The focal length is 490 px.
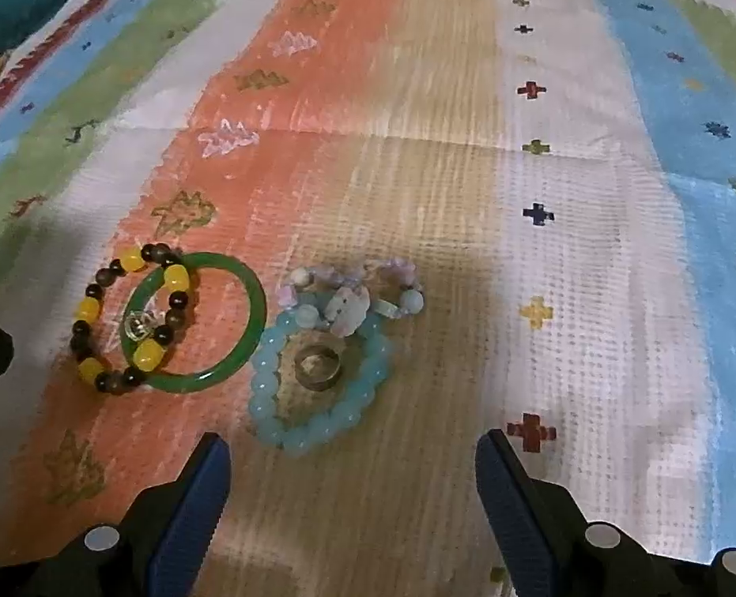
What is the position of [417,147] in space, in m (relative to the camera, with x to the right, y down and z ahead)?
(0.029, -0.089, 0.274)

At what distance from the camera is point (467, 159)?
265mm

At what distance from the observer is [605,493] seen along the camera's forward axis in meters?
0.160

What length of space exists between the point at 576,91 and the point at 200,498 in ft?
1.098

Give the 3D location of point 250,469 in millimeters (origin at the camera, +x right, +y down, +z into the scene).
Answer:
(-47, 68, 181)

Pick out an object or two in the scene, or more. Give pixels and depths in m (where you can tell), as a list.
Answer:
- metal ring (317, 368)
- green bangle (252, 328)
- pale pink bead bracelet (364, 277)
- small silver charm (137, 323): 0.220 m
- light blue bead bracelet (268, 419)

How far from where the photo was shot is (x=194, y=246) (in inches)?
9.70

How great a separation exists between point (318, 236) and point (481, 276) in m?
0.082

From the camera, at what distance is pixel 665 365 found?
0.615 ft

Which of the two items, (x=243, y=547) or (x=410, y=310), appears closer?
(x=243, y=547)

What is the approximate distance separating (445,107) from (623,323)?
0.175 meters

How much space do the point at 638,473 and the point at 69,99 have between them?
50.1 centimetres

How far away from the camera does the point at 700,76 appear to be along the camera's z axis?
314 millimetres

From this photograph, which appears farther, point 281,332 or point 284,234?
point 284,234

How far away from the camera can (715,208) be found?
0.234 meters

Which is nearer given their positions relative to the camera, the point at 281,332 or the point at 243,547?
the point at 243,547

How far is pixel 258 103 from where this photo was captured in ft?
1.026

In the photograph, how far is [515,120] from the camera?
283mm
